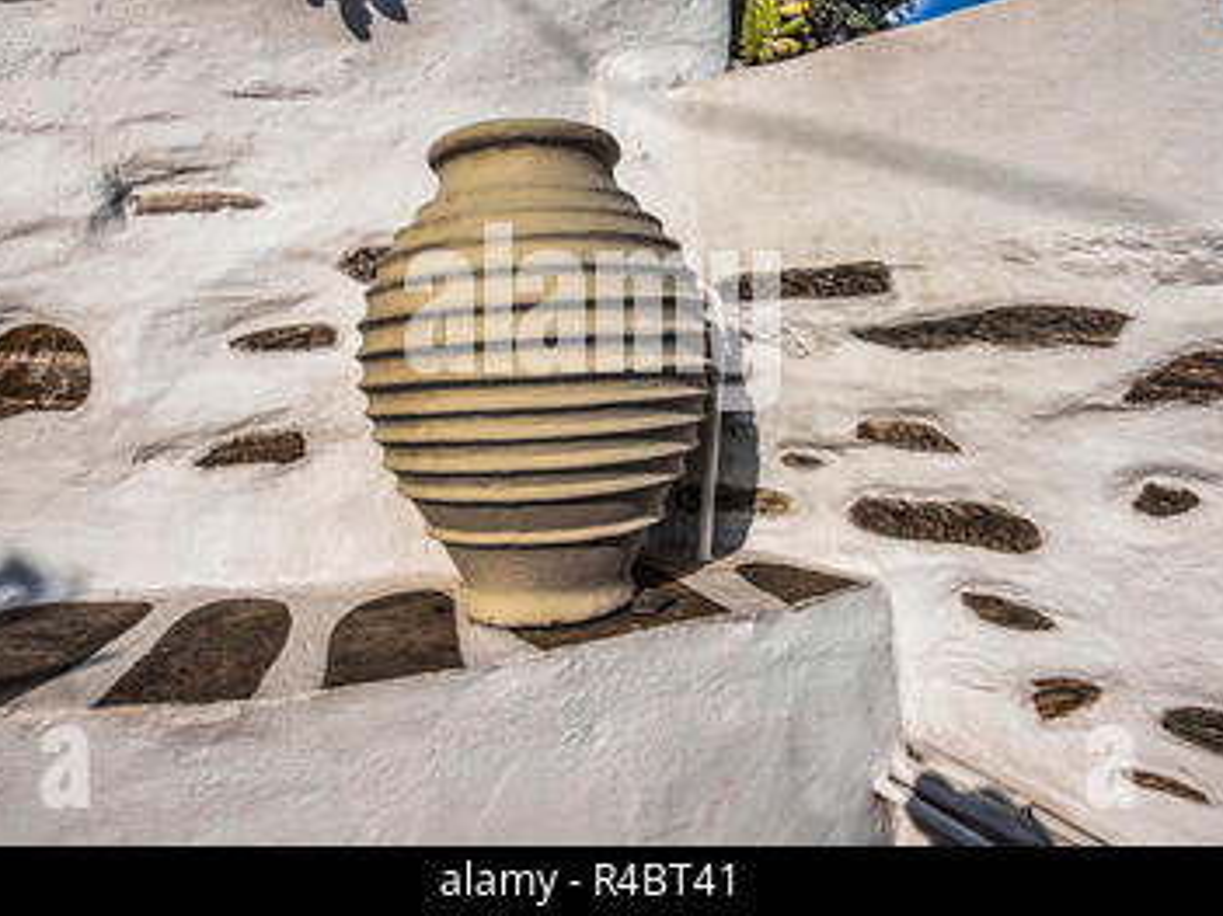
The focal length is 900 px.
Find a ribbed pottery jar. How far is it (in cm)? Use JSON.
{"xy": [534, 370], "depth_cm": 125.8}
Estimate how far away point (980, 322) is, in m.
1.454
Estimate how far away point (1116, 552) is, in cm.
136.2
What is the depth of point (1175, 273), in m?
1.287
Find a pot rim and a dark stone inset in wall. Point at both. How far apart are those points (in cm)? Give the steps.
Pot rim: at (524, 137), depth ~ 139.0 cm
Dark stone inset in wall: at (1005, 329), depth ~ 143.2 cm
Difference across the image ~ 81.3 cm
Depth difference = 143.2 - 139.0 = 4.2 cm
Total distance = sqrt(difference across the image**2 + depth difference**2) = sqrt(81.3**2 + 4.2**2) = 81.4 cm
